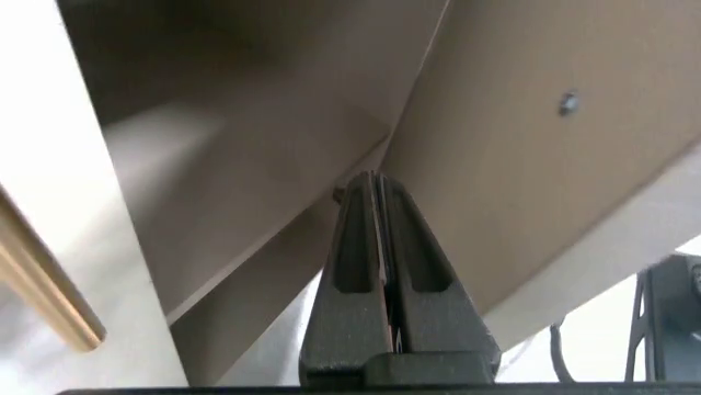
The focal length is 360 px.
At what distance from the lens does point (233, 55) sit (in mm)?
571

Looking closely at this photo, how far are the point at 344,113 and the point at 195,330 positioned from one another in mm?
397

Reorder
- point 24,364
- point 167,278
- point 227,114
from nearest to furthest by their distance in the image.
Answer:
point 24,364 < point 167,278 < point 227,114

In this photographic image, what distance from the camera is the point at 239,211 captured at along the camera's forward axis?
0.376 metres

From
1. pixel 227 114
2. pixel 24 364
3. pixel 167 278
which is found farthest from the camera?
pixel 227 114

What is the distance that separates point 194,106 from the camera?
0.468 meters

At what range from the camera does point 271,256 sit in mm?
656

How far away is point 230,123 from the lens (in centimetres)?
46.4

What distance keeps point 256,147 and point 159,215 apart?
5.73 inches

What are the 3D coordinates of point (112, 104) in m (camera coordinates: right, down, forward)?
(-0.292, -0.118, 0.434)

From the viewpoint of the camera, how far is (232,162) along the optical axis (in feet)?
1.376

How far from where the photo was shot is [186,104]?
1.536ft

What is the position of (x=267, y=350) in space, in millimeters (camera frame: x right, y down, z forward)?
(-155, 283, 672)

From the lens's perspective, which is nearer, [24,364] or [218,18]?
[24,364]

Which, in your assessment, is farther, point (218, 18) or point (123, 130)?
point (218, 18)

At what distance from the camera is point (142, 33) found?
0.558m

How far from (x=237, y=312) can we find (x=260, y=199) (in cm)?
26.8

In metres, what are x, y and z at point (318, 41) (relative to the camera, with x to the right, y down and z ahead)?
(-0.045, -0.232, 0.516)

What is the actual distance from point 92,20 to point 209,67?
0.688 ft

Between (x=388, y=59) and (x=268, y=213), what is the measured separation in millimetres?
257

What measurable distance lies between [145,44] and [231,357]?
0.493 meters

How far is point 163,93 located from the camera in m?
0.472
